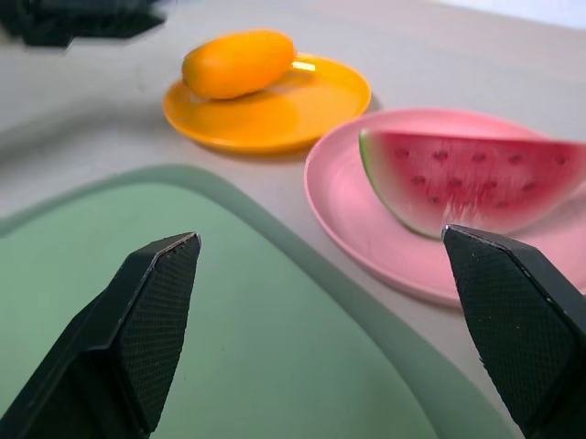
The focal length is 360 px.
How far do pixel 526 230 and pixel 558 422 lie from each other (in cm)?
19.0

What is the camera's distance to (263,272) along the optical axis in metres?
0.21

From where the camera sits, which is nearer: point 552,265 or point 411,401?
point 552,265

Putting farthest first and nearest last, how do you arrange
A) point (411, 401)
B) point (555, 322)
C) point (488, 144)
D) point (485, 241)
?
point (488, 144) > point (411, 401) > point (485, 241) > point (555, 322)

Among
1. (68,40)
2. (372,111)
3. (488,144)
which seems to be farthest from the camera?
(372,111)

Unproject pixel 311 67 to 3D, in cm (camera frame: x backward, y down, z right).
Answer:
(-40.0, -16.9, 2.6)

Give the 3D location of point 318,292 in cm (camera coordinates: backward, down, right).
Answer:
(-19.5, 4.0, 1.6)

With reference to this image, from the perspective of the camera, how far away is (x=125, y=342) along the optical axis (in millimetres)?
60

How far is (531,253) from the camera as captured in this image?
2.96 inches

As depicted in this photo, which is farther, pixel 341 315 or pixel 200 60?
pixel 200 60

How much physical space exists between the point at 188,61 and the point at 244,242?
21.3 centimetres

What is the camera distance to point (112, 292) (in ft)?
0.22

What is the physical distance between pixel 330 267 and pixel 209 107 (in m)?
0.23

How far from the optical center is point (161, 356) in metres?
0.07

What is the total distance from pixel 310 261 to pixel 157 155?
17.1 centimetres

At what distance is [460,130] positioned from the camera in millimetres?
289

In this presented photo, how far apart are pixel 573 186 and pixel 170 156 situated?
284 mm

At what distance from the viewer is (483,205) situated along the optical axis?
0.722ft

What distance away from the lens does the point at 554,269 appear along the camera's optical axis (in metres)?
0.07

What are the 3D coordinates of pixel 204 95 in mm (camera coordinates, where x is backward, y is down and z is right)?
(-353, -121, -82)

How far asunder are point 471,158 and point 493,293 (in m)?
0.16

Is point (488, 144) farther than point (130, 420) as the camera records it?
Yes

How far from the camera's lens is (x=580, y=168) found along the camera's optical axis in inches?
8.21
